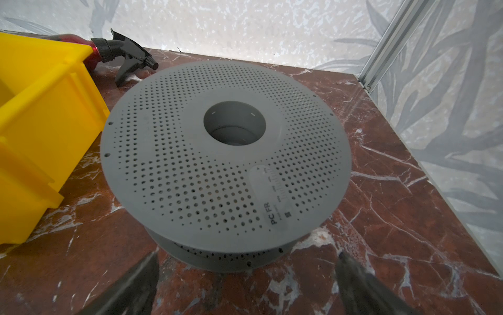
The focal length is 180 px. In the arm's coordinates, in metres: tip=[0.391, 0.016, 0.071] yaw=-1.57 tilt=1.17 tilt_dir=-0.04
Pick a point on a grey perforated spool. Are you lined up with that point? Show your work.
Grey perforated spool: at (223, 163)
Going straight down, the gripper lands at: (242, 260)
Error right in the image ≈ -0.015 m
Error up in the image ≈ 0.058 m
Image right, in the arm's axes = (cos(yaw), sin(yaw)) = (cos(-1.57), sin(-1.57)) = (0.001, -1.000)
Image up, in the arm's axes = (-sin(yaw), cos(yaw)) = (1.000, 0.001)
Move = error right × image right + error up × image up = -0.015 × (0.001, -1.000) + 0.058 × (1.000, 0.001) = (0.058, 0.015) m
Target = tip + move = (0.391, 0.016) + (0.058, 0.015) = (0.449, 0.031) m
Length of the move = √(0.058² + 0.015²) = 0.060 m
Lined up (within 0.02 m)? 0.060 ≥ 0.02, so no
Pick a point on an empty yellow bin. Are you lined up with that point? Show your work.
Empty yellow bin: at (40, 122)
Going straight down, the gripper lands at: (242, 260)
Error right in the image ≈ -0.159 m
Error up in the image ≈ 0.088 m
Image right, in the arm's axes = (cos(yaw), sin(yaw)) = (cos(-1.57), sin(-1.57)) = (0.001, -1.000)
Image up, in the arm's axes = (-sin(yaw), cos(yaw)) = (1.000, 0.001)
Move = error right × image right + error up × image up = -0.159 × (0.001, -1.000) + 0.088 × (1.000, 0.001) = (0.088, 0.159) m
Target = tip + move = (0.391, 0.016) + (0.088, 0.159) = (0.479, 0.175) m
Length of the move = √(0.088² + 0.159²) = 0.182 m
Lined up (within 0.02 m)? 0.182 ≥ 0.02, so no
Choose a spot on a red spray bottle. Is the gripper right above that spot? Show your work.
Red spray bottle: at (120, 52)
Going straight down, the gripper lands at: (242, 260)
Error right in the image ≈ -0.195 m
Error up in the image ≈ 0.284 m
Image right, in the arm's axes = (cos(yaw), sin(yaw)) = (cos(-1.57), sin(-1.57)) = (0.001, -1.000)
Image up, in the arm's axes = (-sin(yaw), cos(yaw)) = (1.000, 0.001)
Move = error right × image right + error up × image up = -0.195 × (0.001, -1.000) + 0.284 × (1.000, 0.001) = (0.284, 0.195) m
Target = tip + move = (0.391, 0.016) + (0.284, 0.195) = (0.675, 0.211) m
Length of the move = √(0.284² + 0.195²) = 0.345 m
Lined up (within 0.02 m)? 0.345 ≥ 0.02, so no
